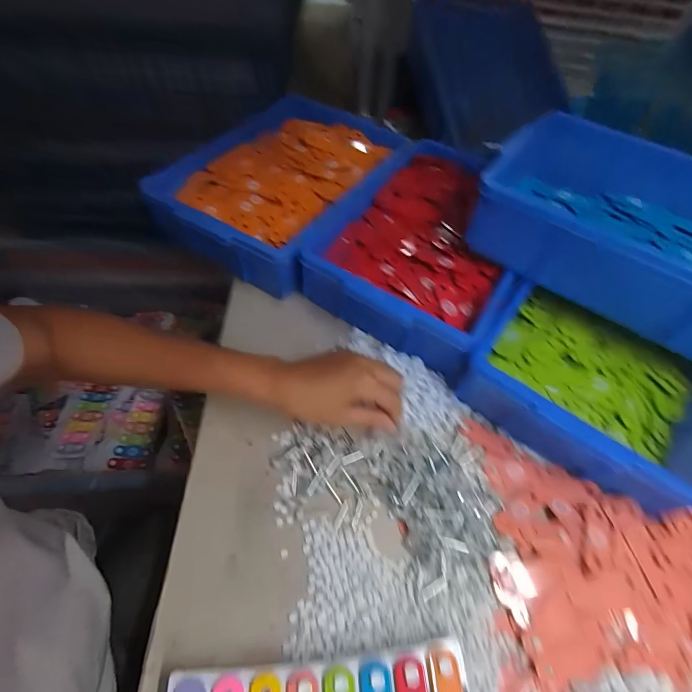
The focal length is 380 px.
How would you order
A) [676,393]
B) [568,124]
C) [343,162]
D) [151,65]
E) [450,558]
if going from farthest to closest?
[151,65] → [343,162] → [568,124] → [676,393] → [450,558]

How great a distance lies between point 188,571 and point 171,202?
42.3 centimetres

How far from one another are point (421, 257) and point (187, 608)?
18.13 inches

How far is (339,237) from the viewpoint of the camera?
1.731ft

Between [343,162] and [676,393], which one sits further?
[343,162]

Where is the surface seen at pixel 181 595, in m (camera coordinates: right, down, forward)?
(-0.146, 0.221, 0.338)

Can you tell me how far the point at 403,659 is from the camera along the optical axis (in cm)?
30.2

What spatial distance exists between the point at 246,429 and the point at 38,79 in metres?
0.97

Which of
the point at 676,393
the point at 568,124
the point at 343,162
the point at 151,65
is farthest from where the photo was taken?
the point at 151,65

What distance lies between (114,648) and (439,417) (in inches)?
16.29

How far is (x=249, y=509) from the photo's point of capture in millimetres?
385

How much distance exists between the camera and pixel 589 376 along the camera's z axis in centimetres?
46.6

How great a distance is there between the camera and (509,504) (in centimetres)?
40.5

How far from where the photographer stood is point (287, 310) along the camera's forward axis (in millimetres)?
548

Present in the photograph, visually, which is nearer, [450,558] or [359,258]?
[450,558]

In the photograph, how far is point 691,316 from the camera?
37.8 centimetres

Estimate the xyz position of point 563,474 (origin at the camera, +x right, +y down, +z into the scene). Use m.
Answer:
(0.240, 0.142, 0.423)

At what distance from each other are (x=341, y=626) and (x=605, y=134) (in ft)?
2.08

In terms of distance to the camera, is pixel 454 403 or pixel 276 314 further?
pixel 276 314

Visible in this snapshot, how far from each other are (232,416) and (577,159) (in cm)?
56.1

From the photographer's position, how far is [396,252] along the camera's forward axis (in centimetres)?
51.3

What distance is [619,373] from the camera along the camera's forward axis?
1.526ft

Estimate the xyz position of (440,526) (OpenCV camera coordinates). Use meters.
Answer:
(0.093, 0.177, 0.374)
